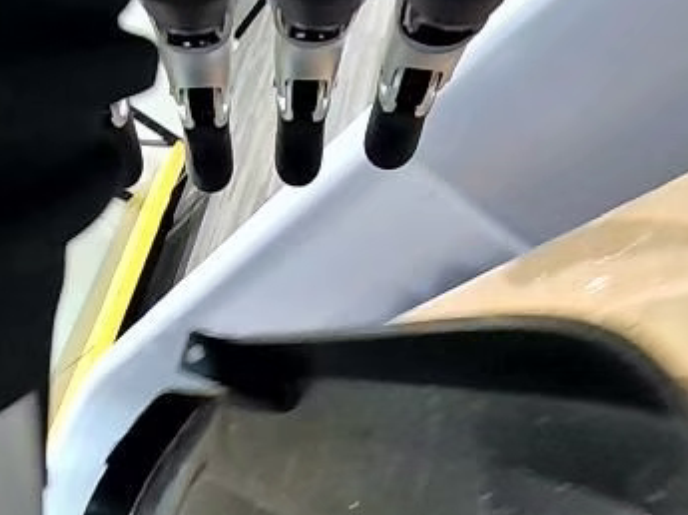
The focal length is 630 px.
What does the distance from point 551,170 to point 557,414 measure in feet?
0.271

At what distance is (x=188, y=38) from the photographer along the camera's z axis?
0.423ft

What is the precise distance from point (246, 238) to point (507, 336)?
10.5cm

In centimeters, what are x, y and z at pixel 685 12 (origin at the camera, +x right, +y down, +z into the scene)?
(8.1, -5.9, 16.8)

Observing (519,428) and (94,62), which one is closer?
(94,62)

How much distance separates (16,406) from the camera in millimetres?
65

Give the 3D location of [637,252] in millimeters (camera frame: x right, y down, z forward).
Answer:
(67, -1, 157)

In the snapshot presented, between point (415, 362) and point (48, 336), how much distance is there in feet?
0.344

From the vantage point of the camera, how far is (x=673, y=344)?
0.461 ft

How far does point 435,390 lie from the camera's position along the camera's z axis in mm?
158

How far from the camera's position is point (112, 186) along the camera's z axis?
0.204ft

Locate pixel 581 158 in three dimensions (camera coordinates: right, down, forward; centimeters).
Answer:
(6.7, -2.8, 19.3)

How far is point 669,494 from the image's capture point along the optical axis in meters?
0.120

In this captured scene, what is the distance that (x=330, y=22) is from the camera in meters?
0.123

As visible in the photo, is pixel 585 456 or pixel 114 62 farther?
pixel 585 456

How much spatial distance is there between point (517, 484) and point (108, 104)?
115 millimetres

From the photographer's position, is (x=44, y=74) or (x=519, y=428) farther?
(x=519, y=428)

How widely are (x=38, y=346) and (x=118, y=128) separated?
0.025 metres

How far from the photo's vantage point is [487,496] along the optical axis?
138 mm

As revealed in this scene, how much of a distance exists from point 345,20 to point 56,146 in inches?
3.31

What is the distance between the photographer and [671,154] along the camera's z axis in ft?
0.624
